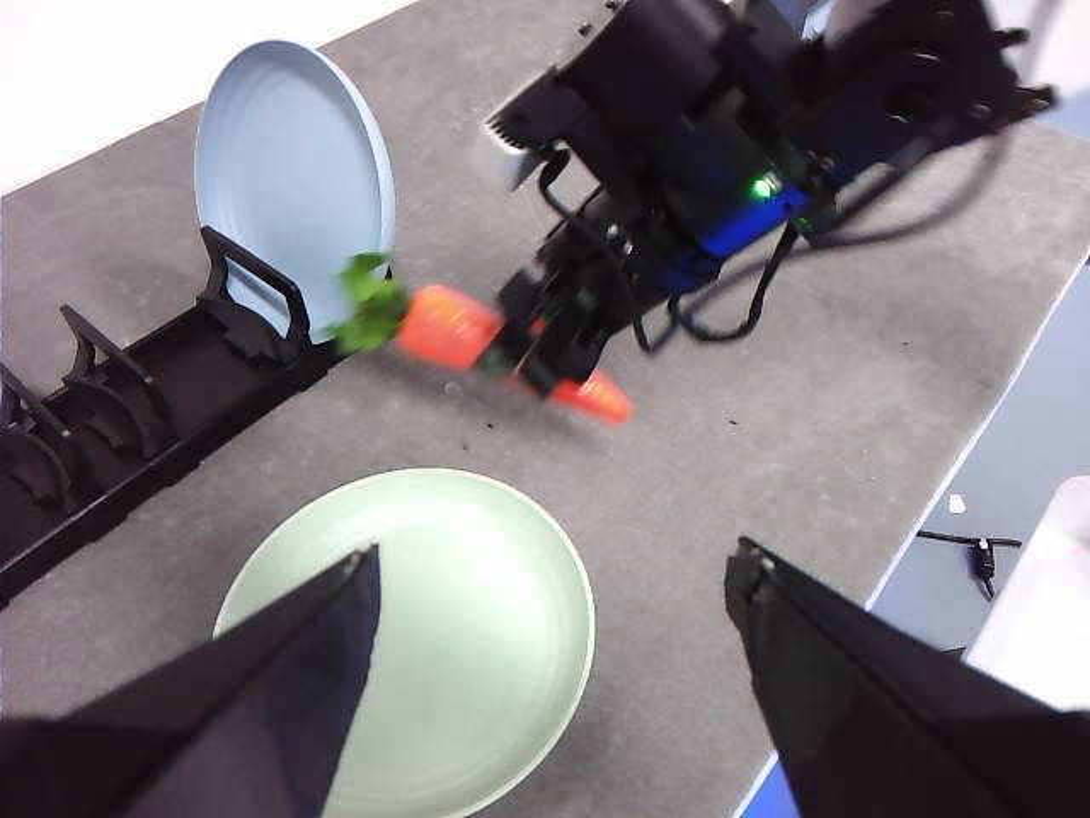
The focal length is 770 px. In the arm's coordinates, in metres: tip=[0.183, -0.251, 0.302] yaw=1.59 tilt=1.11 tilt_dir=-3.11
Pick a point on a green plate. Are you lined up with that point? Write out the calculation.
Green plate: pixel (482, 655)
Spot straight below the gripper: below the picture
Error right in the picture ≈ -0.046 m
Error up in the picture ≈ 0.122 m
Picture right, in the arm's axes = (cos(yaw), sin(yaw)) = (cos(1.59), sin(1.59)) = (-0.019, 1.000)
Picture up, in the arm's axes = (-sin(yaw), cos(yaw)) = (-1.000, -0.019)
Move = error right × picture right + error up × picture up = -0.046 × (-0.019, 1.000) + 0.122 × (-1.000, -0.019) = (-0.121, -0.048) m
Goal = tip + move = (0.183, -0.251) + (-0.121, -0.048) = (0.062, -0.299) m
Distance to move = √((-0.121)² + (-0.048)²) = 0.130 m
Lined up (within 0.02 m)? 0.130 ≥ 0.02, so no
